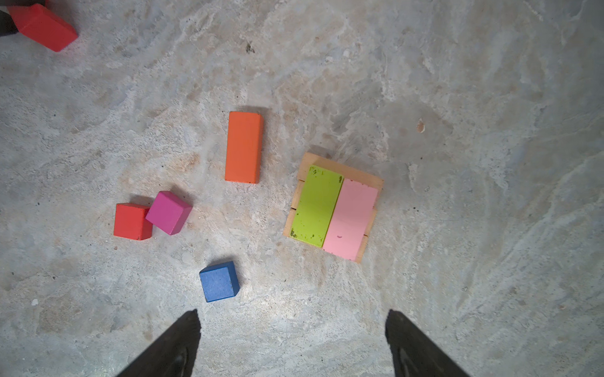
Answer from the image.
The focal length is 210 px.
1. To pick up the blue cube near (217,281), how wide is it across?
About 3.4 centimetres
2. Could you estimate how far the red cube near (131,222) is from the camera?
About 20.8 centimetres
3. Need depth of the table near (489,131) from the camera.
About 19.1 centimetres
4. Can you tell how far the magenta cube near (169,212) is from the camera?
About 20.4 centimetres
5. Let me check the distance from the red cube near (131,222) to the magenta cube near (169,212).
About 4.0 centimetres
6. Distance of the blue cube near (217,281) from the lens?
About 20.4 centimetres
